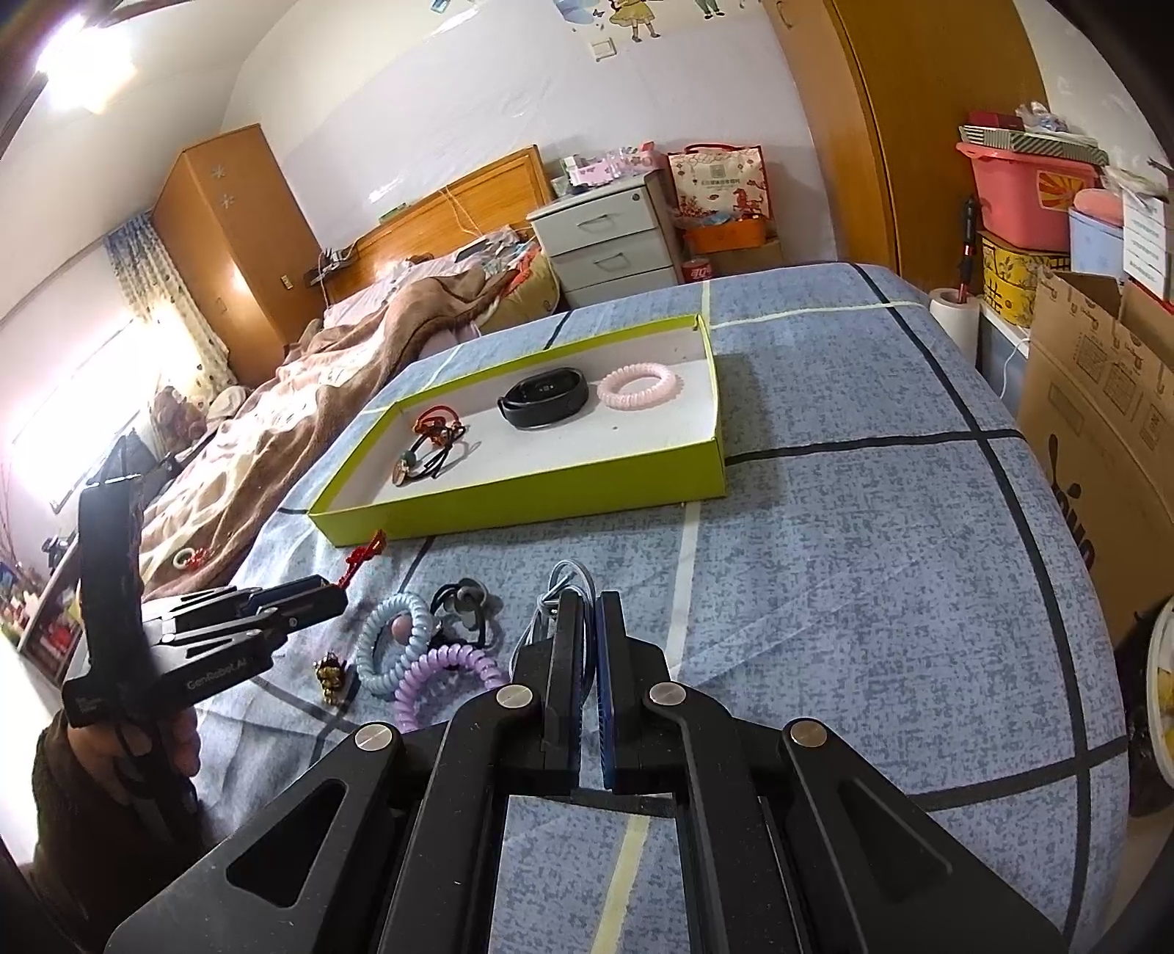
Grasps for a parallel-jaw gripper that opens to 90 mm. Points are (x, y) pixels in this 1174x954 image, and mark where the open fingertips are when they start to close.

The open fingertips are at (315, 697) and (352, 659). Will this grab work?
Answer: Yes

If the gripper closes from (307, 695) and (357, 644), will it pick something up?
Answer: Yes

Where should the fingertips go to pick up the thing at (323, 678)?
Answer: [[315, 694], [350, 658]]

